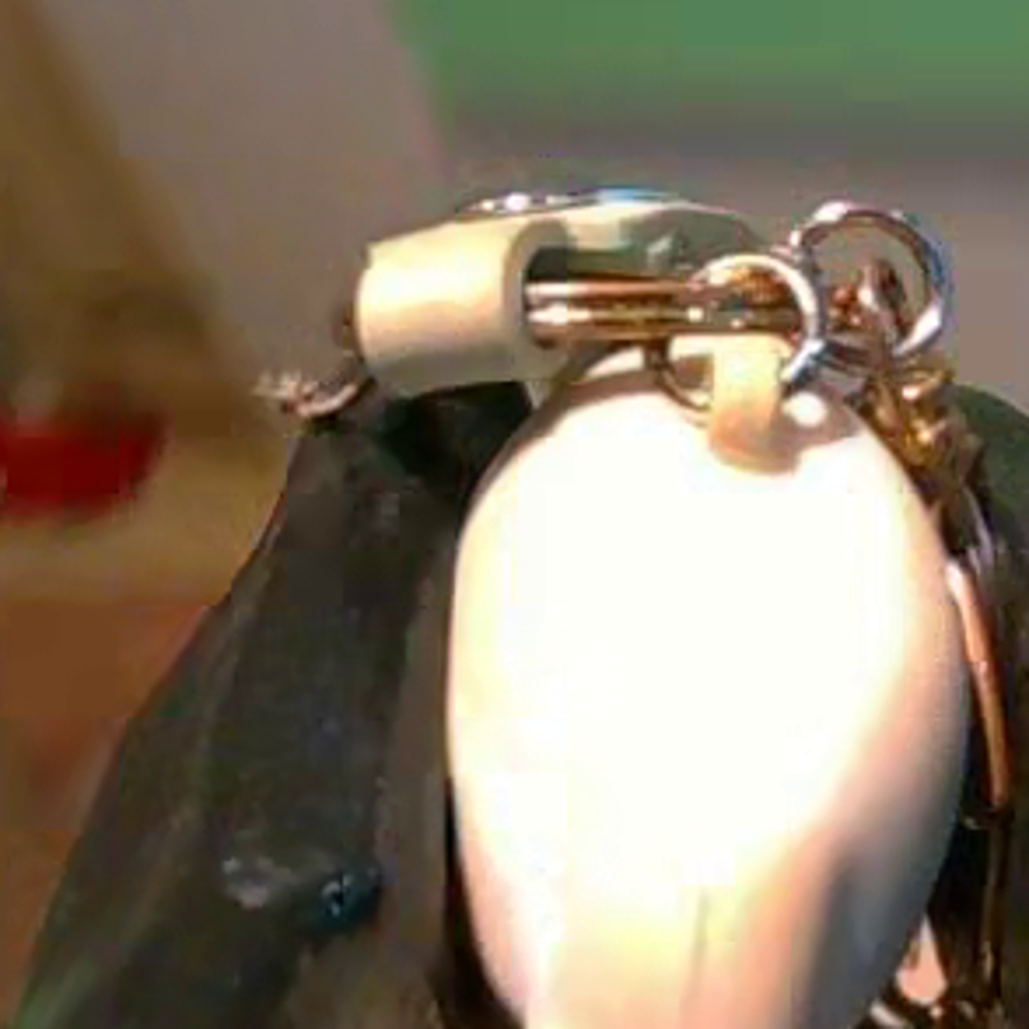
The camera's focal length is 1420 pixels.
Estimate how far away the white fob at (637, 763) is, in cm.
6.7
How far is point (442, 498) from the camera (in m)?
0.074
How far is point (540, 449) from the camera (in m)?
0.076
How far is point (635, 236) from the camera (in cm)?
8.2
